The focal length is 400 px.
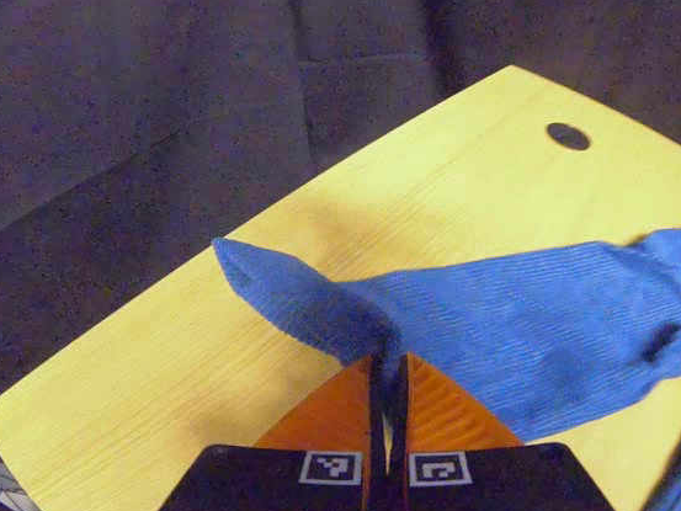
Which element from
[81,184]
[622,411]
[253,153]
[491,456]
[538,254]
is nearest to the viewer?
[491,456]

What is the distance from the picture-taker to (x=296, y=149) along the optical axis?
2.074 feet

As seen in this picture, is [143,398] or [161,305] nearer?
[143,398]

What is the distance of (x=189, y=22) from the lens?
41.1cm

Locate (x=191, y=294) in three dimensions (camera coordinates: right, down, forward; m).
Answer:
(-0.100, 0.031, 0.249)

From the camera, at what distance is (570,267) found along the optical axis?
0.226 metres

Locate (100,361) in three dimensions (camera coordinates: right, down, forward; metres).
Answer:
(-0.160, 0.082, 0.217)

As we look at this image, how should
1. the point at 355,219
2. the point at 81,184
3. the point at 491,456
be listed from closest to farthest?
the point at 491,456
the point at 355,219
the point at 81,184

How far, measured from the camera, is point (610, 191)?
293mm

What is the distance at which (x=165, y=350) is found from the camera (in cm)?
22.3

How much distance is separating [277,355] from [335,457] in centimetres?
14.6

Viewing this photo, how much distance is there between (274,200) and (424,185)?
0.403 m

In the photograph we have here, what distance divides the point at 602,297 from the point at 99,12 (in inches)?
24.59

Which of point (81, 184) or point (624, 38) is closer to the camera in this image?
point (624, 38)

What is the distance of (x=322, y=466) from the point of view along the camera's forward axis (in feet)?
0.245

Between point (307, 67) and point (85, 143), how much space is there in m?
0.358

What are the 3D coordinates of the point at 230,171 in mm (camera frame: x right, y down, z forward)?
(-175, -145, 588)

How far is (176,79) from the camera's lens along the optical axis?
1.490 feet

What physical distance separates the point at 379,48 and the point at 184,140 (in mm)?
351

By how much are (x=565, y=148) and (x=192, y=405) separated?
1.315 feet

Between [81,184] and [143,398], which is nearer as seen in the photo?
[143,398]

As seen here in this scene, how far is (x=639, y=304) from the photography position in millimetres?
203

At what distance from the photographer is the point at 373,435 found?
9.2cm
